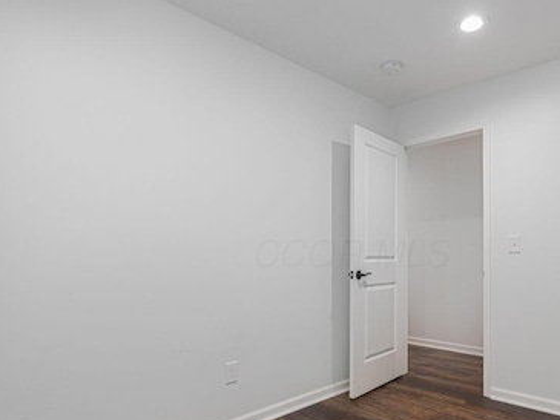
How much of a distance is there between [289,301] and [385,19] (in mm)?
1842

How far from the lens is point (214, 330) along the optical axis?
7.54 feet

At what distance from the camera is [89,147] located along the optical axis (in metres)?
2.03

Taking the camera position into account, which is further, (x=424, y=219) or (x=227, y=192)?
(x=424, y=219)

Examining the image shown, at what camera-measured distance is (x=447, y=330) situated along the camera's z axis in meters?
4.07

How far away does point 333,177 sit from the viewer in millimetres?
3042

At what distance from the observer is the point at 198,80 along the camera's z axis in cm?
242

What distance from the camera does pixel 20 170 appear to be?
1.87 meters

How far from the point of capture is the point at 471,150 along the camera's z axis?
162 inches

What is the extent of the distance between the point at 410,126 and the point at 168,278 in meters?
2.40

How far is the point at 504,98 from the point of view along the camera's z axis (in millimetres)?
2725

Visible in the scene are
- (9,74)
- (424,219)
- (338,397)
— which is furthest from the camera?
(424,219)

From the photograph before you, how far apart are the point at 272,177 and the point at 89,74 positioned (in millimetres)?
1089

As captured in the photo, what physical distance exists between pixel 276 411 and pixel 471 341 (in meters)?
2.51

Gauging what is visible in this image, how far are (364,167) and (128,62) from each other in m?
1.62

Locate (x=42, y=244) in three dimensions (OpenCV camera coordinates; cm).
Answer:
(-98, 16, 188)

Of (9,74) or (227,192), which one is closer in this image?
(9,74)

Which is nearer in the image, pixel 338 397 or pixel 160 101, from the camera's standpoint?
pixel 160 101

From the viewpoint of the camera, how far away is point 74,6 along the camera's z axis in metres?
2.09

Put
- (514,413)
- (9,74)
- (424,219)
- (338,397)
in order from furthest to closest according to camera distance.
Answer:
(424,219), (338,397), (514,413), (9,74)

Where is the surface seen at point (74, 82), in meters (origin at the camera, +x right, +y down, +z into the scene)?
(-0.89, -0.56, 2.04)

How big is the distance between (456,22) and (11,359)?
2.74 meters

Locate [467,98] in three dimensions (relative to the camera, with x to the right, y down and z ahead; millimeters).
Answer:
(1491, -875, 2963)
